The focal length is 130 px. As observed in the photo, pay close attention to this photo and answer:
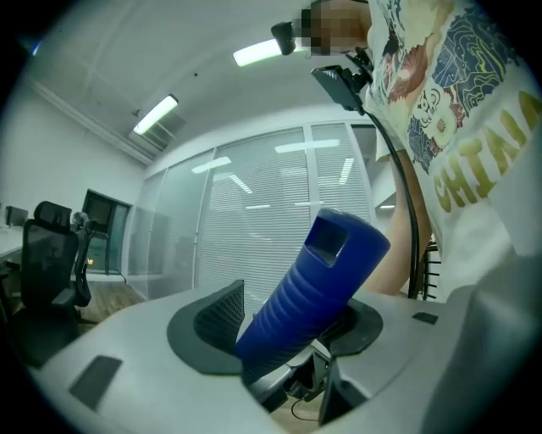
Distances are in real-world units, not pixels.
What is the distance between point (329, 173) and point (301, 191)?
0.315m

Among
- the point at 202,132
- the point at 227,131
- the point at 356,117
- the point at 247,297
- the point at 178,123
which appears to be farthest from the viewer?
the point at 178,123

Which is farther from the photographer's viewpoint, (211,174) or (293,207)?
(211,174)

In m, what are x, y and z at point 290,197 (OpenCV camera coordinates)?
(0.137, -0.170, 1.129)

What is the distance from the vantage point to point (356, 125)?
1.113 meters

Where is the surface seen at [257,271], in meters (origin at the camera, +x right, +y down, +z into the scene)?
(-0.152, 0.479, 1.042)

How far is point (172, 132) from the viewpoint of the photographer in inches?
93.86

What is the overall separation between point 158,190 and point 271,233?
234.2cm

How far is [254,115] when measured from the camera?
1.565m

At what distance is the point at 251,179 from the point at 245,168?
19.0cm

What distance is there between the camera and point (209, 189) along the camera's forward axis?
1.441 meters

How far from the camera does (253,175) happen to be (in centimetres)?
130.2

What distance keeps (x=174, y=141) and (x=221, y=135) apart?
5.229 feet

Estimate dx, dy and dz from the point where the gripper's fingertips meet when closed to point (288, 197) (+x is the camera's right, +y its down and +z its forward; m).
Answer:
(0.107, -0.216, 1.024)

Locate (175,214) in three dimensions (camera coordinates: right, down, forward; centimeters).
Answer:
(-140.1, -2.8, 153.0)

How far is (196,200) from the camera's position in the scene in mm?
1458

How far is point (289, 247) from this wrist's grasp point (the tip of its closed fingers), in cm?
94.4

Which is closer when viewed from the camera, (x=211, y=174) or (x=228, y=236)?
(x=228, y=236)

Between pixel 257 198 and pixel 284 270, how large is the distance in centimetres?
69.6

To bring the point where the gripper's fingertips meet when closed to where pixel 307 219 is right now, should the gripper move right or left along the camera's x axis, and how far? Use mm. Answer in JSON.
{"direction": "right", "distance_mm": 259}

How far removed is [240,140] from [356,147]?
1.363 meters

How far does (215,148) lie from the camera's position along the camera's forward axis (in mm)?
1585

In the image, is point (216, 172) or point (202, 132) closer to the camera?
point (216, 172)

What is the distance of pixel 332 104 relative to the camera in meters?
1.259

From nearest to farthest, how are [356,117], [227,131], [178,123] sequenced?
1. [356,117]
2. [227,131]
3. [178,123]

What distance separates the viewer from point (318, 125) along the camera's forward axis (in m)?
1.232

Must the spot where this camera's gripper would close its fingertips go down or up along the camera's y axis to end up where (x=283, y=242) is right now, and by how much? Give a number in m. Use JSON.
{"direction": "down", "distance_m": 0.163}
